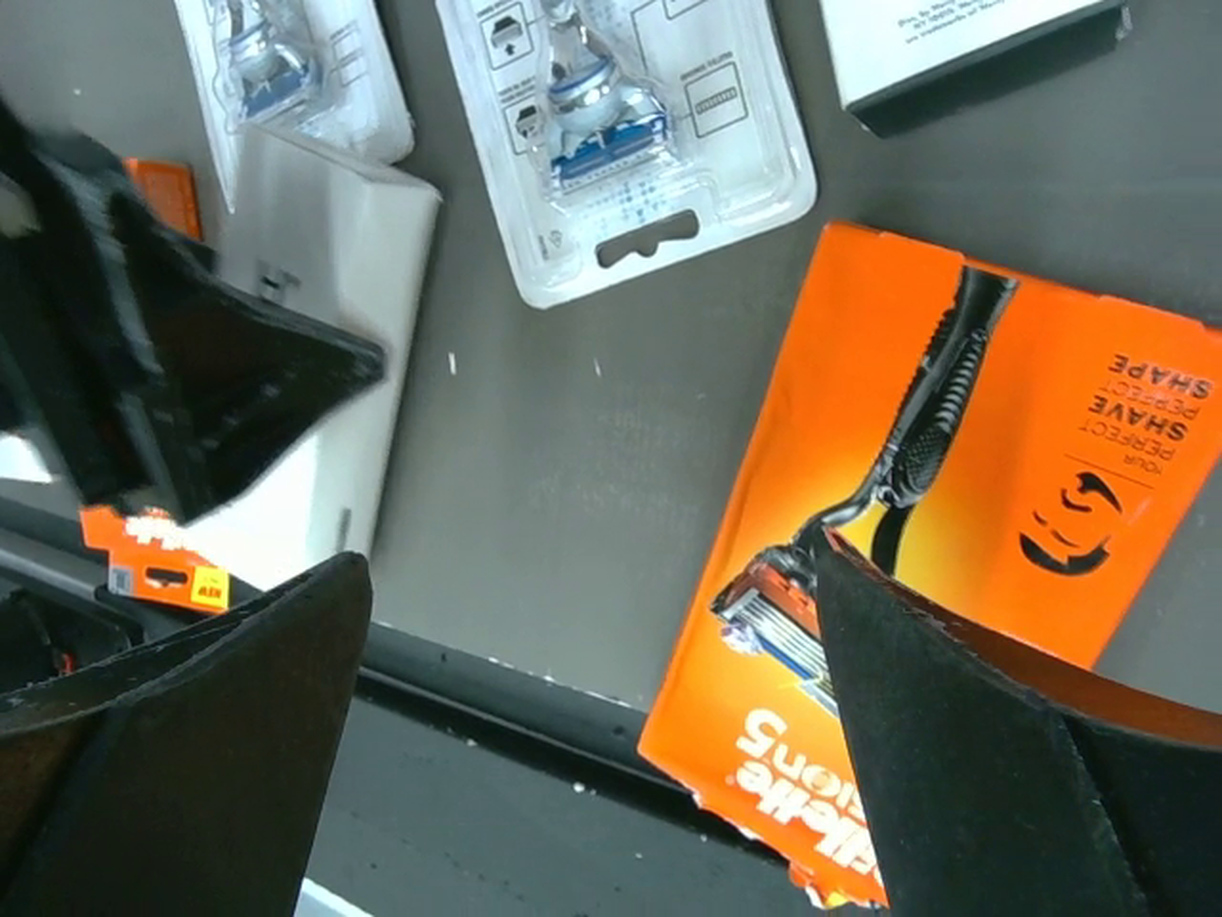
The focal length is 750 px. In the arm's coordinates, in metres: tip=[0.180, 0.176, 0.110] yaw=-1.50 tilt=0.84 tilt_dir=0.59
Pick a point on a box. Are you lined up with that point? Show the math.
Box: at (1020, 491)
Where the gripper would land if lowered straight down: (726, 494)
Error right in the picture ~ 0.076 m
Error up in the picture ~ 0.010 m
Picture right, in the arm's axes = (cos(yaw), sin(yaw)) = (cos(-1.50), sin(-1.50)) = (0.071, -0.997)
Picture up, in the arm's axes = (-sin(yaw), cos(yaw)) = (0.997, 0.071)
Move = error right * picture right + error up * picture up = 0.076 * (0.071, -0.997) + 0.010 * (0.997, 0.071) = (0.015, -0.075) m
Goal = tip + move = (0.180, 0.176) + (0.015, -0.075) = (0.195, 0.101) m
Distance to move = sqrt(0.015**2 + (-0.075)**2) = 0.076 m
Lined up (within 0.02 m)? 0.076 >= 0.02, so no
